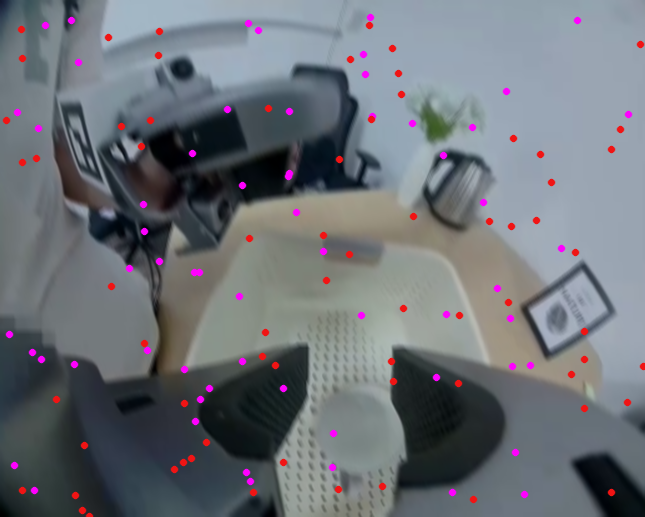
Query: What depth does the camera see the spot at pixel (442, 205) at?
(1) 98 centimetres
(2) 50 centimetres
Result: 2
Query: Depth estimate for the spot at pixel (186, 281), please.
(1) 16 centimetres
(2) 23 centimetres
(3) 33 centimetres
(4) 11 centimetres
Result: 3
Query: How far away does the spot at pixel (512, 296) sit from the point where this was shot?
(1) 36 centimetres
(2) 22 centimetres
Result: 1
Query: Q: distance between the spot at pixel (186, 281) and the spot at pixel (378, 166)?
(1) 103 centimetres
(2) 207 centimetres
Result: 1
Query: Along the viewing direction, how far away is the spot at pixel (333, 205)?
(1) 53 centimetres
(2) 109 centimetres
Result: 1
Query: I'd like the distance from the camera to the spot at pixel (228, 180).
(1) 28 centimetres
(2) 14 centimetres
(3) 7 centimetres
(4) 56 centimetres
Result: 2
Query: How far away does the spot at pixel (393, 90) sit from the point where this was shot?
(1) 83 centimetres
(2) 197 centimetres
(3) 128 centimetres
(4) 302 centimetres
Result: 1
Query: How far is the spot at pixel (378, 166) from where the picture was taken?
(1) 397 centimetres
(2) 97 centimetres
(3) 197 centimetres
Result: 2
